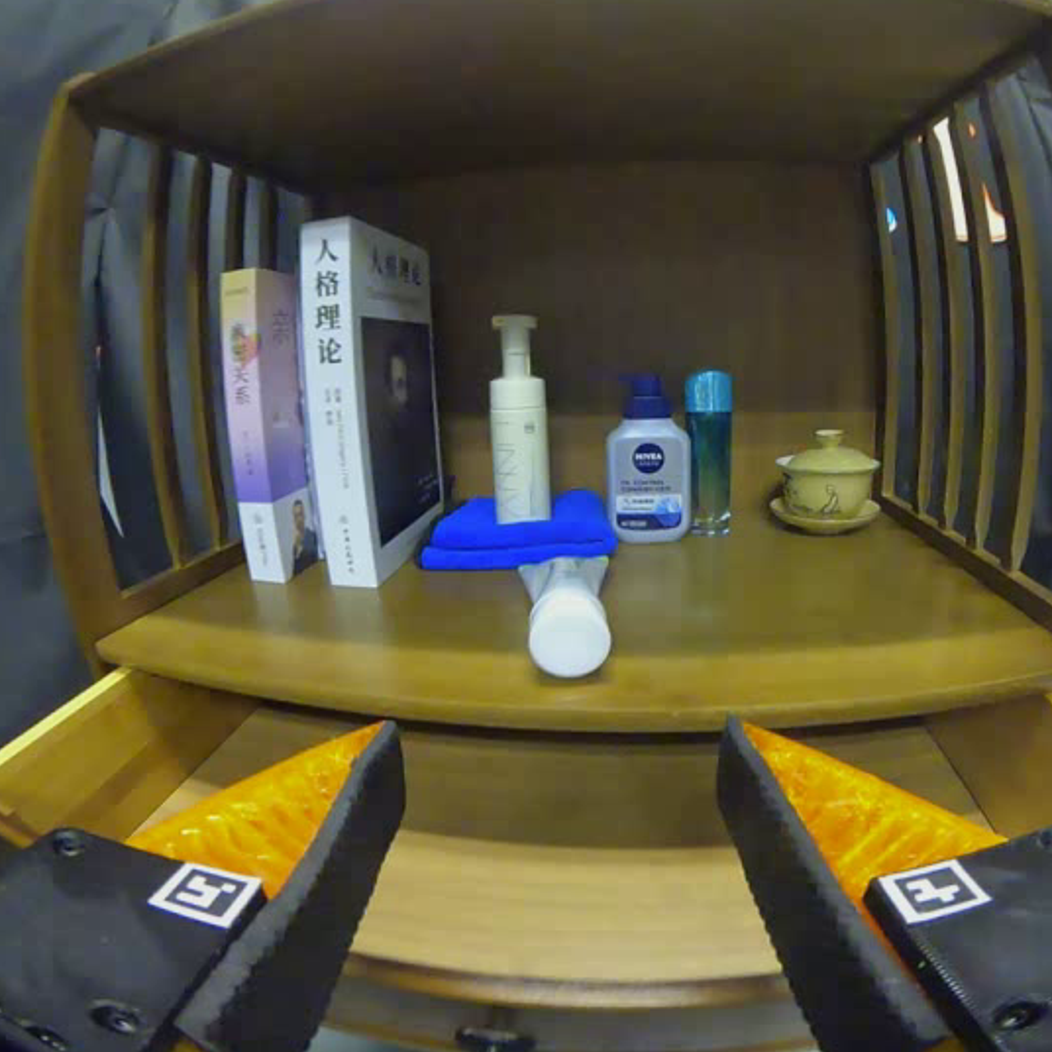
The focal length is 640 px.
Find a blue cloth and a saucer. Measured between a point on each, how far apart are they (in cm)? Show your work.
Blue cloth: pixel (472, 544), depth ≈ 43.5 cm
Saucer: pixel (813, 525), depth ≈ 46.4 cm
Difference in the image plane ≈ 25.2 cm
Depth difference = 46.4 − 43.5 = 2.9 cm
Distance = √(difference in the image plane² + depth difference²) = √(25.2² + 2.9²) = 25.4 cm
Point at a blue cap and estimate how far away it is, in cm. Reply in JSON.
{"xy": [707, 387], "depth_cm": 46.4}
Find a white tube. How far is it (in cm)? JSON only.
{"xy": [568, 619], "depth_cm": 27.5}
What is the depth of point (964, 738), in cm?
30.1
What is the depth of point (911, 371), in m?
0.481
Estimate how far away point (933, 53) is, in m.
0.255
